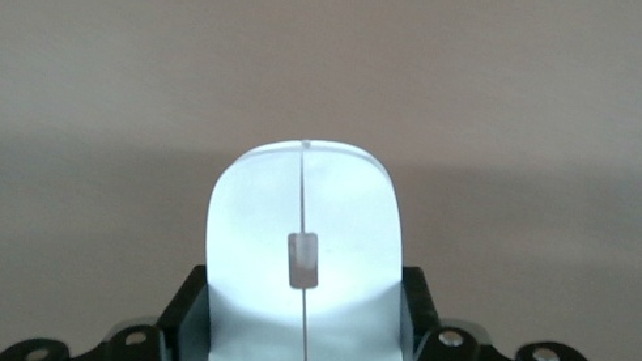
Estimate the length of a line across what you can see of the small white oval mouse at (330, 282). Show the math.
Physical size ≈ 5.3 cm
Endpoints: (208, 284), (399, 282)
Apparent size = sqrt((399 - 208)^2 + (284 - 282)^2) = 191 px
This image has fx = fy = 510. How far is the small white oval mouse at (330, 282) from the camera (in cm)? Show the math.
Depth = focal length * physical size / apparent size = 510 * 5.3 / 191 = 14.2 cm
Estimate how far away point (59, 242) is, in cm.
25.1
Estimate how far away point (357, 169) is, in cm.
13.9
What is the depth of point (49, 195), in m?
0.252
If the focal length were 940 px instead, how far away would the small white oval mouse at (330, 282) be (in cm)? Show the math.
Depth = focal length * physical size / apparent size = 940 * 5.3 / 191 = 26.1 cm
